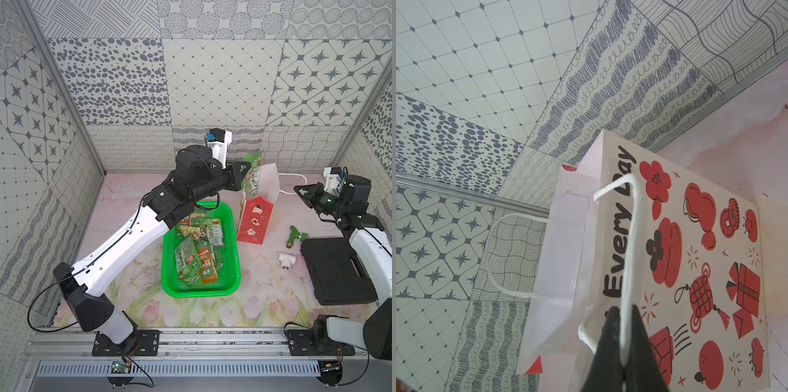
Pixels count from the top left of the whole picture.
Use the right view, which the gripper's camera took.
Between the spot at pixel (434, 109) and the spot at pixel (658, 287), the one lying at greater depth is the spot at pixel (434, 109).
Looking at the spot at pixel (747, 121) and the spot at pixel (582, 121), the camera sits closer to the spot at pixel (747, 121).
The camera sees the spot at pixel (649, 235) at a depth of 17.9 cm.
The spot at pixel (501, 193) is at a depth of 90.4 cm.
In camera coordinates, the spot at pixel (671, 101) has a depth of 43.9 cm.
